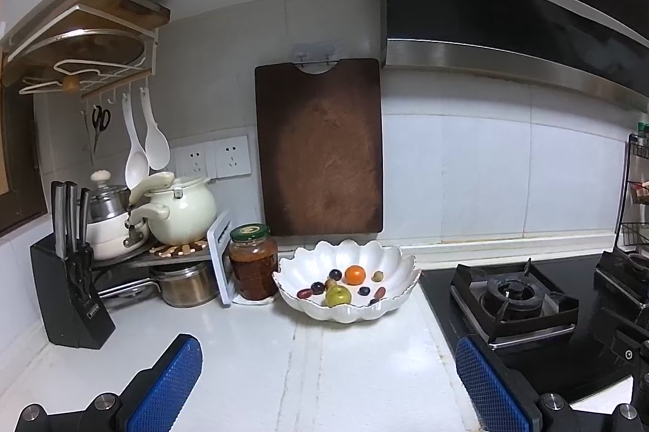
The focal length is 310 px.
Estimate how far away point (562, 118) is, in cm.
59.4
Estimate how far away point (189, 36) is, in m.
0.55
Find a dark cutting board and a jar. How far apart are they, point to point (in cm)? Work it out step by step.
Dark cutting board: pixel (322, 147), depth ≈ 63.0 cm
Jar: pixel (253, 261), depth ≈ 58.5 cm
Difference across the image ≈ 27.1 cm
Depth difference = 63.0 − 58.5 = 4.5 cm
Straight-line distance = √(difference across the image² + depth difference²) = √(27.1² + 4.5²) = 27.5 cm
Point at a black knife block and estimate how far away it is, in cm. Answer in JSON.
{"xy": [72, 303], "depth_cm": 42.1}
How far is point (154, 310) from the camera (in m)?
0.60
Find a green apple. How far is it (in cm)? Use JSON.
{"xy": [338, 295], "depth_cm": 54.3}
